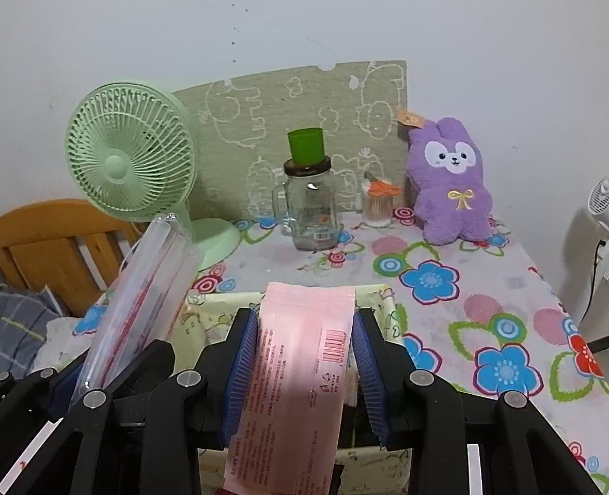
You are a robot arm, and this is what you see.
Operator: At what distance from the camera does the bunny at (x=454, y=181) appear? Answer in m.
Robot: Approximately 0.446 metres.
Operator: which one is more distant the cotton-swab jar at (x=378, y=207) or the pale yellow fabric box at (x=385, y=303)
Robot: The cotton-swab jar.
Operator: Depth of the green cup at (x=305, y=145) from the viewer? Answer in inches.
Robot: The green cup at (x=305, y=145) sits about 17.1 inches away.
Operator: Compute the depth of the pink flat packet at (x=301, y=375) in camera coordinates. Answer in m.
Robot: It's 0.110 metres away.
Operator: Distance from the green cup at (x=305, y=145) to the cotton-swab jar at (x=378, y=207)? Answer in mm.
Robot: Best guess: 173 millimetres.
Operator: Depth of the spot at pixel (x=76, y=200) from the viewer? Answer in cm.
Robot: I'd estimate 63.5 centimetres.
